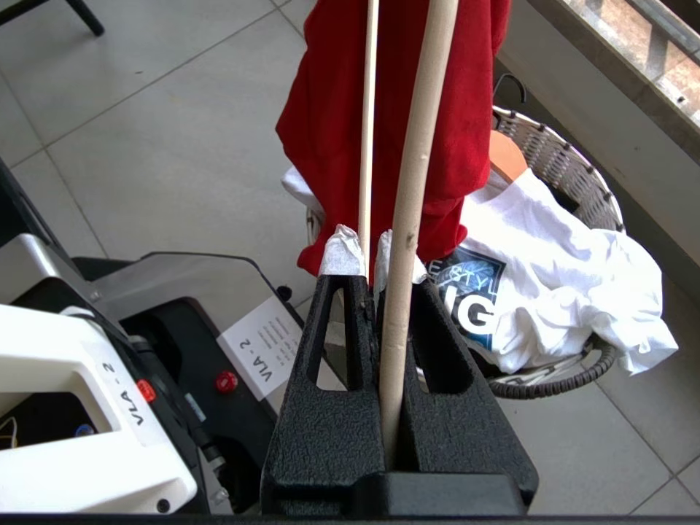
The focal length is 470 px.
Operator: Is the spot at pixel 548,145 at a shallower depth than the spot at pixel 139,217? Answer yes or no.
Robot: Yes.
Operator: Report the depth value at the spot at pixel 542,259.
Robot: 52.9 cm.
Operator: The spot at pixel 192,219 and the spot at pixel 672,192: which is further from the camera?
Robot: The spot at pixel 192,219.
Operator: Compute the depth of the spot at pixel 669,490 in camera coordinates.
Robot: 78.5 cm.
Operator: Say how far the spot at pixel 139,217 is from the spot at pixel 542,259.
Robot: 75.7 cm.
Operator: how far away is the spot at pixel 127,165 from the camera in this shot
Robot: 96.5 cm.
